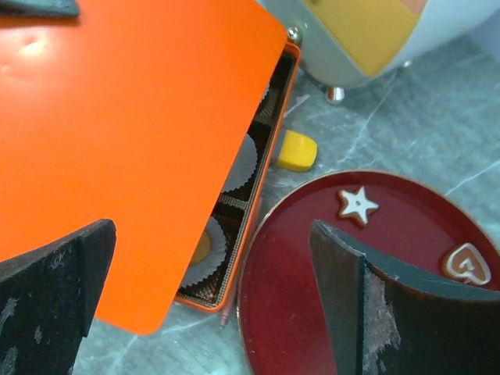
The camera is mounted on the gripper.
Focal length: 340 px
If the camera had to face the dark red plate located at 419,226 squarely, which way would it rotate, right or left?
Answer:
Right
Which side should I shove the star from, left or right, so it slides out of the frame across the more distant side edge?
Answer:
Right
If the star were removed, would the number of items to the right of the gripper, from the camera's view, go down?
Answer:
Yes
Which side of the dark red plate located at 419,226 do I nudge, right or left, so it ends up farther from the middle of the image?
Answer:
Left
